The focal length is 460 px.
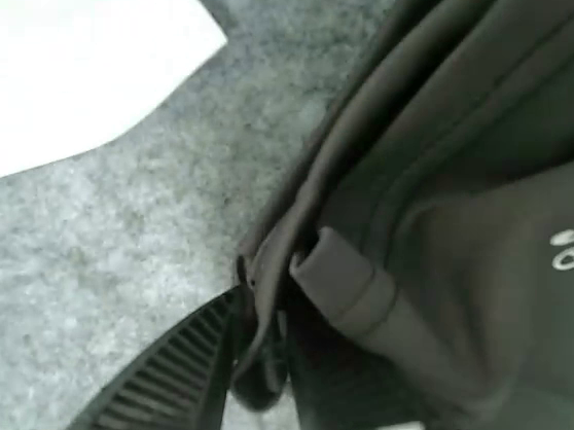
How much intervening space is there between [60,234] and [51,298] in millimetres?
20

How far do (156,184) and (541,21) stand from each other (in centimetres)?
9.2

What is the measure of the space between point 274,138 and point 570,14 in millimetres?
67

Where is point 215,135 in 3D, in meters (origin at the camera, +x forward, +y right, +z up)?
(0.109, -0.017, 0.019)

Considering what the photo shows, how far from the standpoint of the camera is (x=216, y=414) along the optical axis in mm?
97

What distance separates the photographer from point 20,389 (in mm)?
135

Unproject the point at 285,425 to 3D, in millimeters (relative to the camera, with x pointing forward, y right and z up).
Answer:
(143, 0, -65)

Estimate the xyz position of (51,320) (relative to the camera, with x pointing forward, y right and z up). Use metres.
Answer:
(0.127, -0.064, -0.029)

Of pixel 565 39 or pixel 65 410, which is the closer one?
pixel 565 39

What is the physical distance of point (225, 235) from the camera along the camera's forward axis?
0.119 m

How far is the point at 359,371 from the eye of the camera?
0.095m

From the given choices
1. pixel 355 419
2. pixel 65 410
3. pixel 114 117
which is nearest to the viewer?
pixel 355 419

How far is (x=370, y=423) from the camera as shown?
0.081m

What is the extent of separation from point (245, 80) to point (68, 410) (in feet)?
0.362

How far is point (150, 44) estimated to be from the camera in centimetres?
10.1

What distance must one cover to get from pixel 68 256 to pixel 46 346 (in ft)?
0.098

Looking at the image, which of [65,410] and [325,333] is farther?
[65,410]

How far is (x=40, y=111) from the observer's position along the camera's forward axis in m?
0.106

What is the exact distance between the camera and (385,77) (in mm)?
102

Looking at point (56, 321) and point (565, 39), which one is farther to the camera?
point (56, 321)

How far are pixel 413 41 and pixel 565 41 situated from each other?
0.033 metres

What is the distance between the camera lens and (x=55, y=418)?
5.49 inches

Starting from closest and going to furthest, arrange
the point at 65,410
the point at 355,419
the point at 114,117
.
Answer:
the point at 355,419 → the point at 114,117 → the point at 65,410
